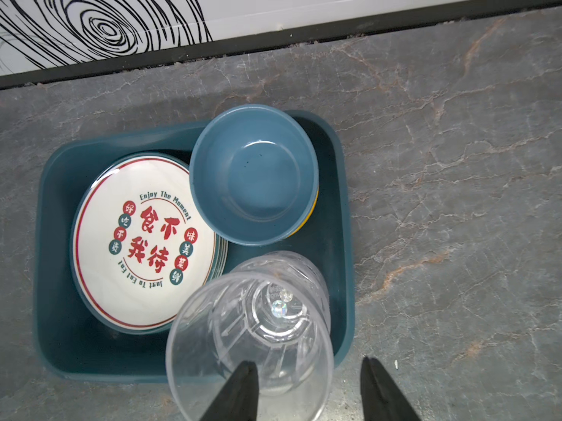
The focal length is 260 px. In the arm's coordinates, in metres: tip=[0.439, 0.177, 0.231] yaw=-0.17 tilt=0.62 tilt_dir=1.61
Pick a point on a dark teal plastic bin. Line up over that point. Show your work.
Dark teal plastic bin: pixel (50, 237)
Spot straight below the gripper: (332, 295)
Offset right in the picture ≈ -0.326 m
Offset up in the picture ≈ 0.068 m
Picture right, in the arm's axes = (cos(yaw), sin(yaw)) = (cos(-0.17), sin(-0.17)) = (0.986, -0.169)
Picture up, in the arm's axes = (-sin(yaw), cos(yaw)) = (0.169, 0.986)
Move = offset right × picture right + offset up × picture up = -0.326 × (0.986, -0.169) + 0.068 × (0.169, 0.986) = (-0.310, 0.122) m
Goal = tip + move = (0.439, 0.177) + (-0.310, 0.122) = (0.129, 0.299) m
Length of the move = √((-0.310)² + 0.122²) = 0.333 m
Already lined up (within 0.02 m)? 0.333 ≥ 0.02, so no
